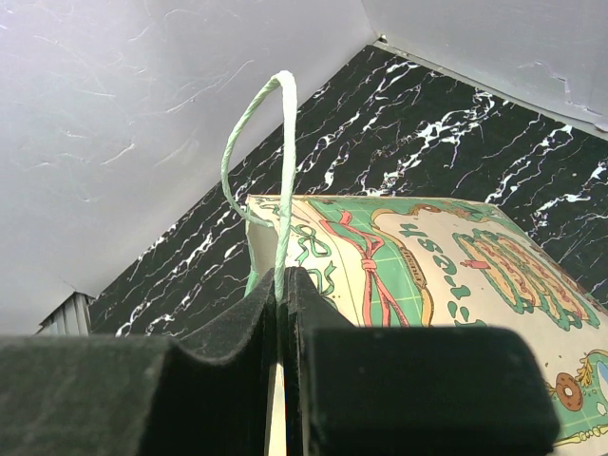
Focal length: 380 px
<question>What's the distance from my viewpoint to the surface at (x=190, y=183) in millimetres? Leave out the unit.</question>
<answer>677</answer>
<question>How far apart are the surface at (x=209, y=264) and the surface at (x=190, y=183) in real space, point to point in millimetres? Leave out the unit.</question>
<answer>176</answer>
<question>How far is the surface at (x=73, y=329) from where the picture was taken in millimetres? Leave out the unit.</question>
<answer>668</answer>
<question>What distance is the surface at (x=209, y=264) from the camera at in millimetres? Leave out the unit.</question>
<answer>586</answer>
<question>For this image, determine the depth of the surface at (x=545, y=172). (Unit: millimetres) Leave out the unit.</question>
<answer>418</answer>
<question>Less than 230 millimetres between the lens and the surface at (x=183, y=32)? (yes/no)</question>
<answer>No</answer>
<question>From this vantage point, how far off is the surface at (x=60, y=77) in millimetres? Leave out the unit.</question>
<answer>491</answer>
